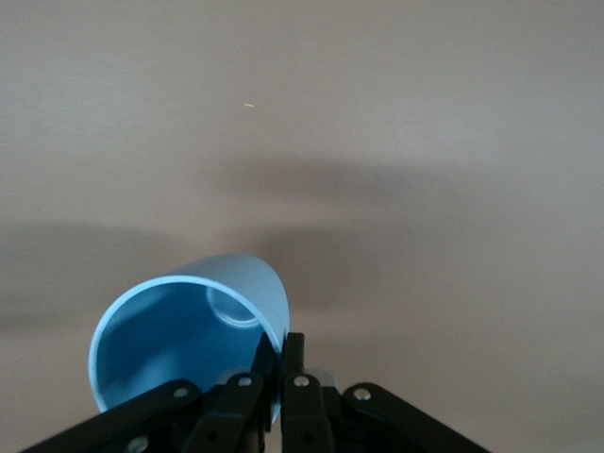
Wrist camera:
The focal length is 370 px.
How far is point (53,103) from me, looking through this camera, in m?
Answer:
0.266 m
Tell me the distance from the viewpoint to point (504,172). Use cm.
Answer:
37.1 cm
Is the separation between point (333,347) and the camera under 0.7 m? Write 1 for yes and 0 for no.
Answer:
1
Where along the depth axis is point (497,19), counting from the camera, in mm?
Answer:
332 mm
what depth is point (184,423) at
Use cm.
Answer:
10.7 cm
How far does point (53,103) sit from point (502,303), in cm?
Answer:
46.5 cm
